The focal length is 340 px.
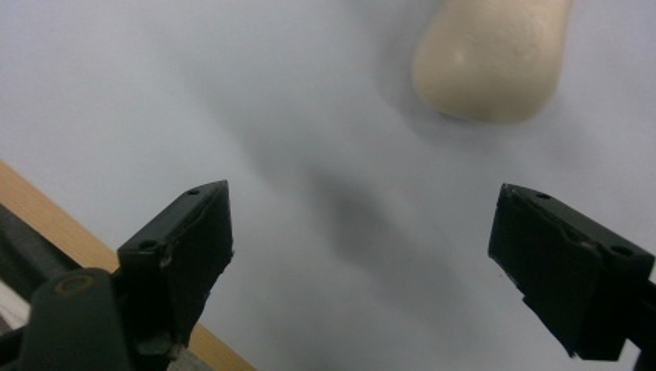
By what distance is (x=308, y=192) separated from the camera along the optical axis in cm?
14.7

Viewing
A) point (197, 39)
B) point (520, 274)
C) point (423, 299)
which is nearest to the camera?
point (520, 274)

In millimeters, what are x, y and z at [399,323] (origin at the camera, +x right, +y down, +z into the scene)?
(35, 68, 163)

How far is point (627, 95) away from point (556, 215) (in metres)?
0.113

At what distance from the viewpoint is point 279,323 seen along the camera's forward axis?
161 mm

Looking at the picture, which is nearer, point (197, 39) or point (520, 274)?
point (520, 274)

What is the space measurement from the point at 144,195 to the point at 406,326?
13.5 centimetres

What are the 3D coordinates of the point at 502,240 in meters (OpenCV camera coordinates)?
(0.047, 0.015, 0.090)

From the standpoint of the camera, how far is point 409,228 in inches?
5.98

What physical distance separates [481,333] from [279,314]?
0.101m

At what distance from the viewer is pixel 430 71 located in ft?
0.373

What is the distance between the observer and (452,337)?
166 millimetres

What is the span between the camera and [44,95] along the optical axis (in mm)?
134

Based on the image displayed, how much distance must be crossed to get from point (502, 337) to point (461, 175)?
88mm

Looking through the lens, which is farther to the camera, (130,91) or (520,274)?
(130,91)

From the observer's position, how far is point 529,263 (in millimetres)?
80

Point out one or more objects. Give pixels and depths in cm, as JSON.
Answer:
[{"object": "bar", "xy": [489, 59], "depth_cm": 10.5}]

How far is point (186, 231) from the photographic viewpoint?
2.42 inches
